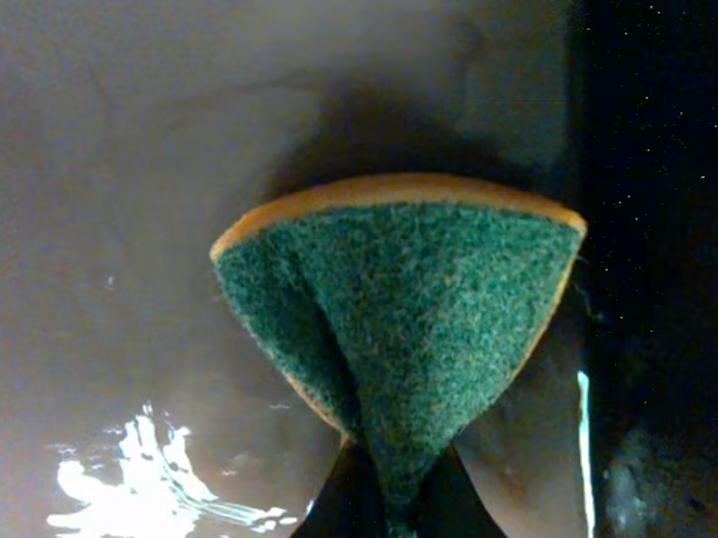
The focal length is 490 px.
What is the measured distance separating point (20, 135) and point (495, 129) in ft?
0.291

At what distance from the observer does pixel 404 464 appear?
73mm

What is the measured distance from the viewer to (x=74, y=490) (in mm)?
119

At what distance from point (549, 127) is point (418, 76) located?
2.6 centimetres

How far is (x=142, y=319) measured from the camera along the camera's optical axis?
10.5 cm

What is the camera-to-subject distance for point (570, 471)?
104mm

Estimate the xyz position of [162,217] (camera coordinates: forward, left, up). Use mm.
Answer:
(99, 38, 10)

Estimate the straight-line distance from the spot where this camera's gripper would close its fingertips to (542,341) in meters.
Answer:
0.035

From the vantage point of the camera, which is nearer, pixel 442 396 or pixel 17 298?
pixel 442 396

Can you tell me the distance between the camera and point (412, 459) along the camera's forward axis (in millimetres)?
74

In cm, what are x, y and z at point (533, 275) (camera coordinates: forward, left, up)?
(7.5, -2.8, -0.1)

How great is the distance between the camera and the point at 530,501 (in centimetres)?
10.9

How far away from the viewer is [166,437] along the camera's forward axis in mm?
113

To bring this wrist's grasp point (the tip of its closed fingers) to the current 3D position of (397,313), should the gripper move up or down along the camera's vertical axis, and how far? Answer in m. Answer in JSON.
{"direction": "up", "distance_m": 0.027}

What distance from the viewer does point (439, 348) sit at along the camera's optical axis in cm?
7.4

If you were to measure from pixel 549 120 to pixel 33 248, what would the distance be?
0.339 ft

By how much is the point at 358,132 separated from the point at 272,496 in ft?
0.279

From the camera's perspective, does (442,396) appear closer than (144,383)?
Yes

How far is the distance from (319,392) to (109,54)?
7.1 cm

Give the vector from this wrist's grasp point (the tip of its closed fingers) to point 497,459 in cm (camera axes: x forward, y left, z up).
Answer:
(1.2, -2.3, -0.9)

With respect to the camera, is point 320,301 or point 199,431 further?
point 199,431

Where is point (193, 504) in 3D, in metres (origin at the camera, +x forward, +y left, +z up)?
(0.118, 0.039, -0.056)

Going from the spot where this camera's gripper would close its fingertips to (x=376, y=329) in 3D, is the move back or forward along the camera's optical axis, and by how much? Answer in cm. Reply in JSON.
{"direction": "back", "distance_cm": 2.1}

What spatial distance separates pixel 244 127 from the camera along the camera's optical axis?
3.61 inches

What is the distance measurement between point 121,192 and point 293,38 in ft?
0.145
